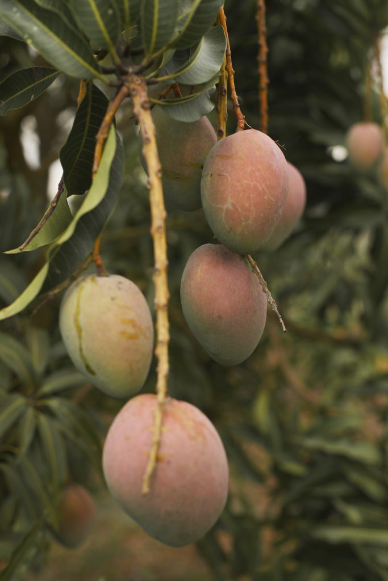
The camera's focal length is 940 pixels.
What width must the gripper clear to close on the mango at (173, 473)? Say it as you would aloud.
Nine centimetres

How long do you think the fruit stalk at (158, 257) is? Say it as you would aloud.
Twenty-eight centimetres

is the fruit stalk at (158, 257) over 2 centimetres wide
Nope

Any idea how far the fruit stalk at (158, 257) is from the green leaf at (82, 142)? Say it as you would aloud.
Twenty-one centimetres

